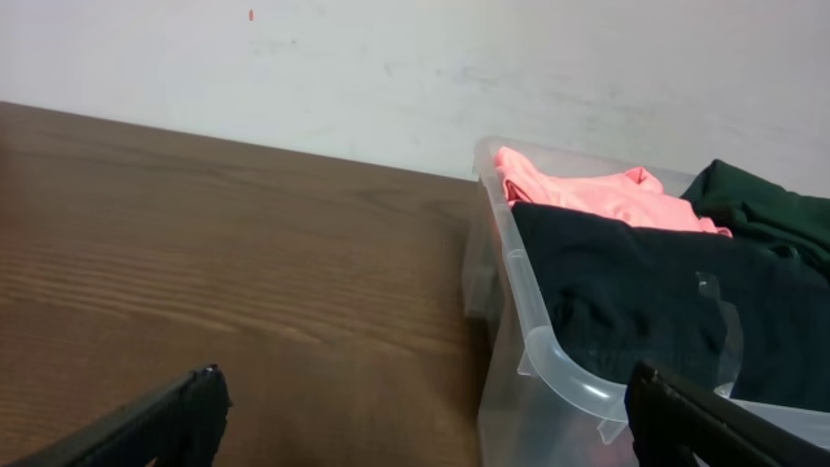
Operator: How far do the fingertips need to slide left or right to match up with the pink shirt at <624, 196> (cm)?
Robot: Right by 15.8 centimetres.
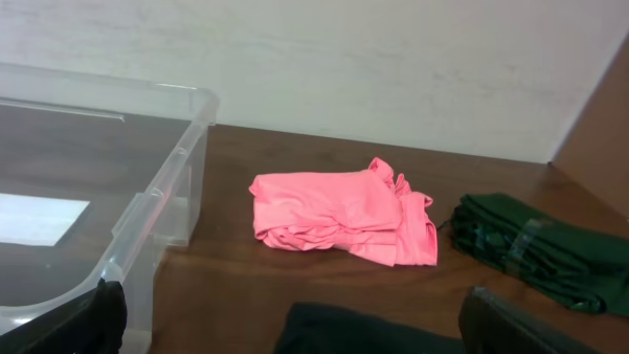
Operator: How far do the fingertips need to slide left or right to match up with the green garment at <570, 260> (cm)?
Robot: Right by 27.1 centimetres.
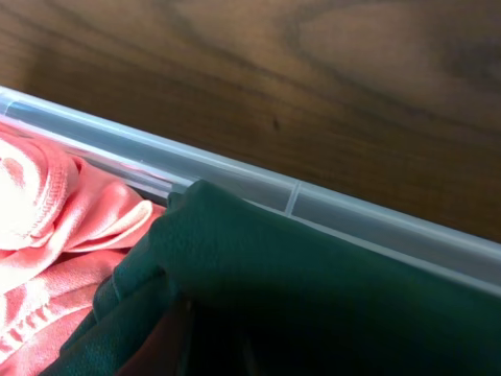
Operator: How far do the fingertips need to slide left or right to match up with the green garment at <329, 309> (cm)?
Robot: Right by 2.6 centimetres.
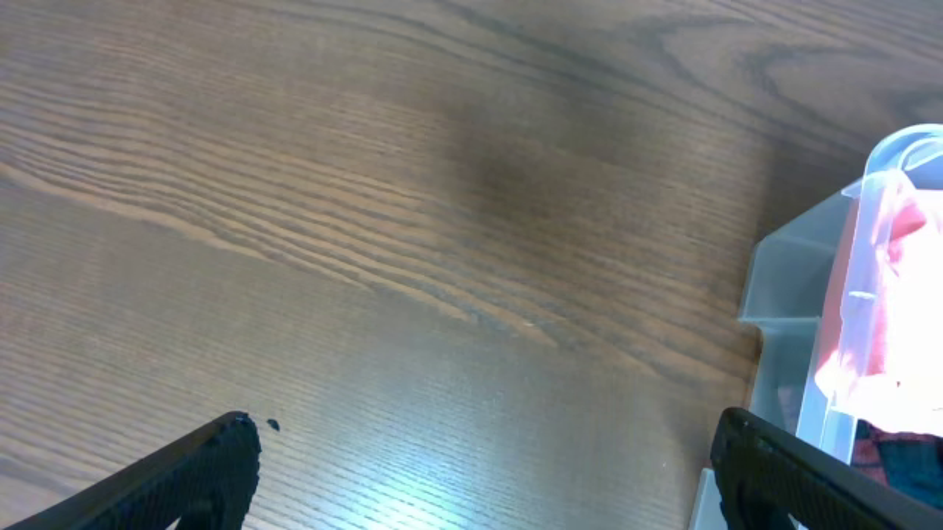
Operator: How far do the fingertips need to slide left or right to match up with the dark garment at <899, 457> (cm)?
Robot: Right by 22.3 centimetres.
